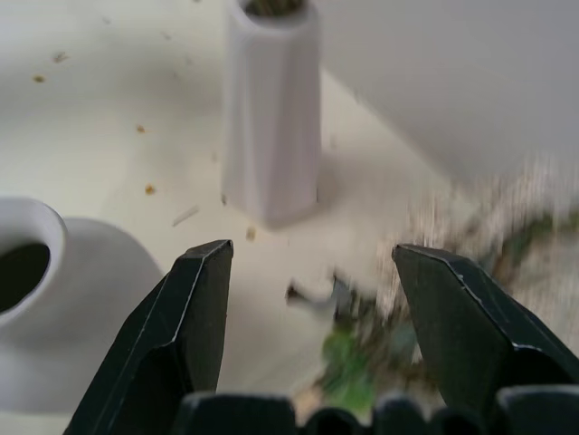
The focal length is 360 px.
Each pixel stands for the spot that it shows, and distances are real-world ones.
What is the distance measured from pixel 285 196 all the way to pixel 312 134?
0.173ft

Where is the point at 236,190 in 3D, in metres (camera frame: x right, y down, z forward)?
(-0.036, -0.020, 0.267)

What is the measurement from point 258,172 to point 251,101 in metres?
0.056

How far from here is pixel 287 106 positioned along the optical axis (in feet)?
0.685

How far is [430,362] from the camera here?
82 millimetres

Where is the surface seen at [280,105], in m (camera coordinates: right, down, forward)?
(-0.003, -0.065, 0.207)

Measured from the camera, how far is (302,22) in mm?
176

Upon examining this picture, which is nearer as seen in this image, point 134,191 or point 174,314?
point 174,314

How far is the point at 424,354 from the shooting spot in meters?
0.085

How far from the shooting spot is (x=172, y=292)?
0.226ft

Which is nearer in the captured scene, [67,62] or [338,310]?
[338,310]

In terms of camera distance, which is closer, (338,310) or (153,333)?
(153,333)

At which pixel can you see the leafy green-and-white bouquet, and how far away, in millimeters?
(351, 370), 197 millimeters

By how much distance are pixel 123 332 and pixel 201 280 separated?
0.017 meters

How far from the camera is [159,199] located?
273 mm

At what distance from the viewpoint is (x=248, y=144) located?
22.9 cm

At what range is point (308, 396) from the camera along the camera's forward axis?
20.2cm

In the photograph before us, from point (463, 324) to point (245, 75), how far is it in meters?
0.167
